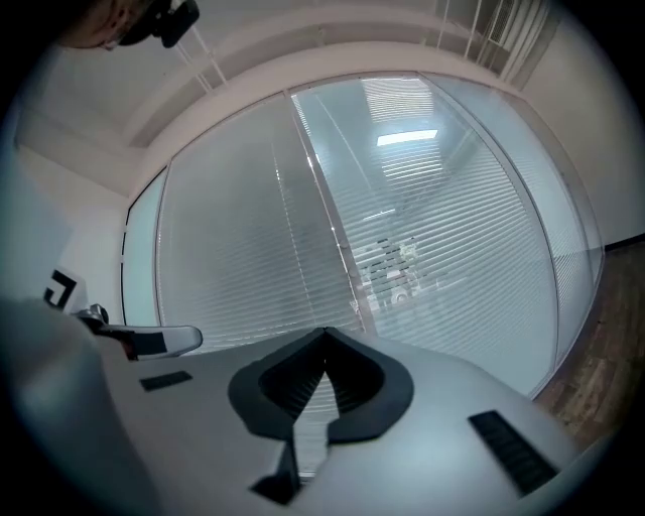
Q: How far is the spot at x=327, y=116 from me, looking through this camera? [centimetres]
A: 69.2 cm
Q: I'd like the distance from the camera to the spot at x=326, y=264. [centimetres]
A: 56.3 cm
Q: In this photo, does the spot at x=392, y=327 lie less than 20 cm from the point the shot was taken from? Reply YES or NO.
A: NO
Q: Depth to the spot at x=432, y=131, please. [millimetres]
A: 579 mm
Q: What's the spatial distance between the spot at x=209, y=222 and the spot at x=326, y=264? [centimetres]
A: 66.9 cm
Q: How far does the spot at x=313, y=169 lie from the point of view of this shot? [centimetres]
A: 63.1 cm
